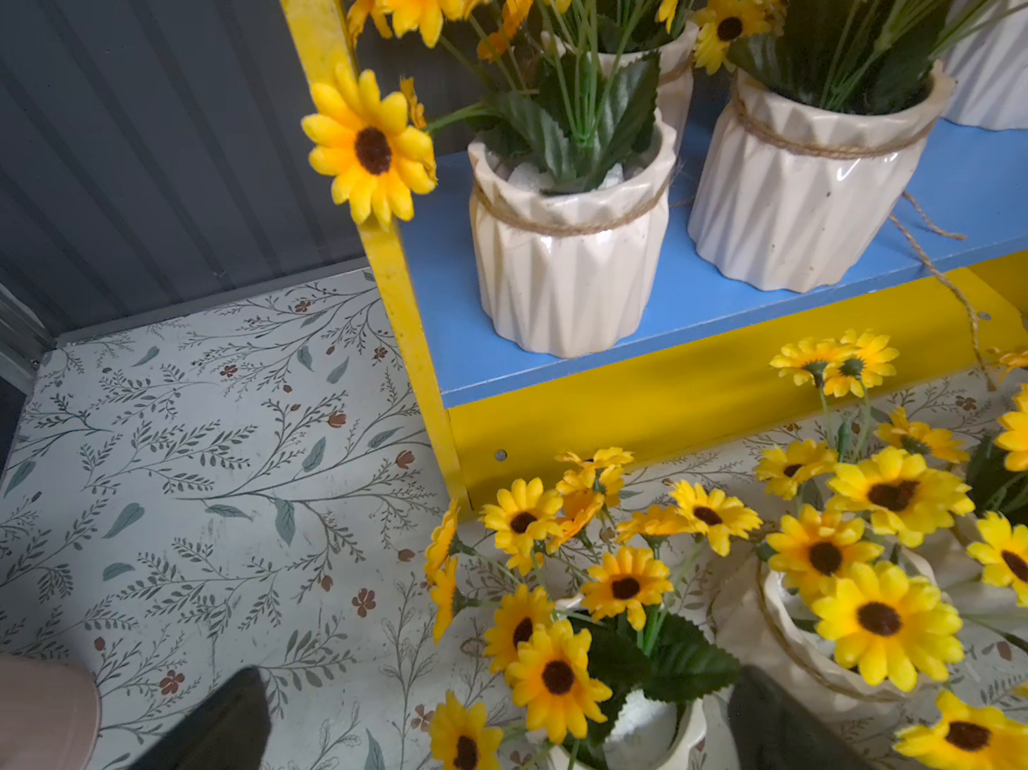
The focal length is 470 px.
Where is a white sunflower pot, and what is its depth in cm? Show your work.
Location: (789, 212)
Edges: (716, 126), (898, 197)
Size in pixels = √((898 − 716)² + (197 − 126)²) = 195 px
Physical size ≈ 8.7 cm
Distance from the camera = focal length × physical size / size in pixels = 470 × 8.7 / 195 = 21.0 cm
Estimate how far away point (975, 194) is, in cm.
28.2
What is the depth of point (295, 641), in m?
0.313
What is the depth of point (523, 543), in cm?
18.5
